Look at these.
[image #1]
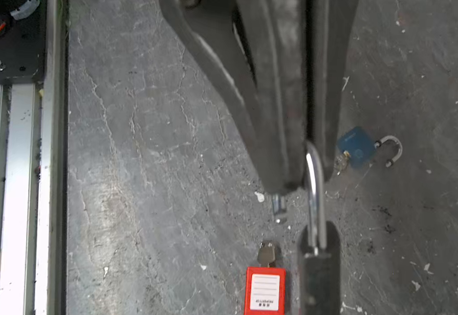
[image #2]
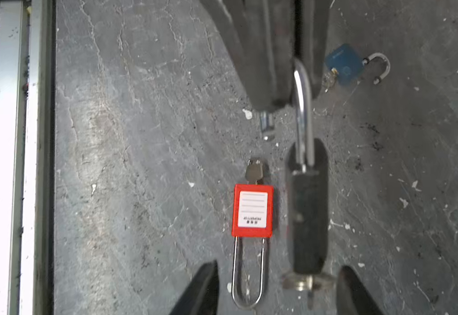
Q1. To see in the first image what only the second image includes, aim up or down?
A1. down

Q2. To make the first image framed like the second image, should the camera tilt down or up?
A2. down

